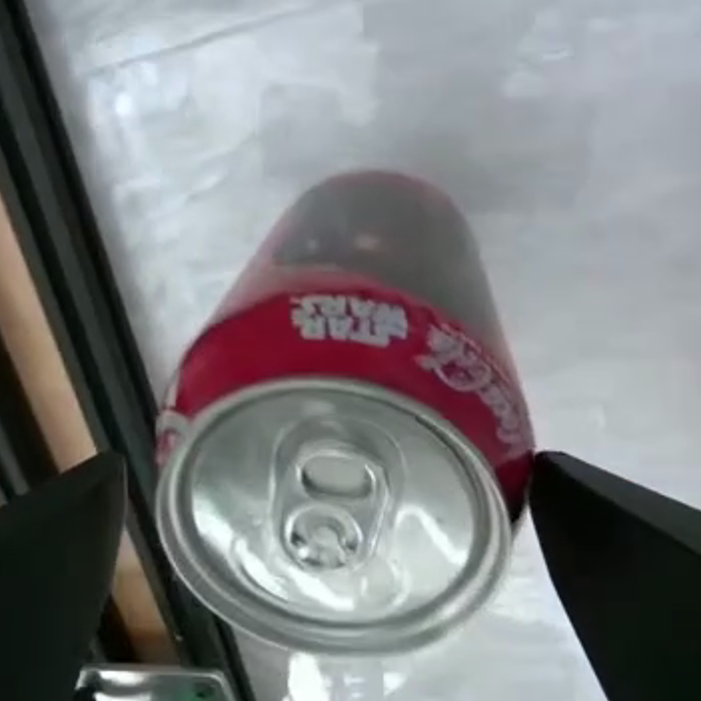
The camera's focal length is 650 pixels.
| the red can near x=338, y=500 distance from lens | 0.094 m |
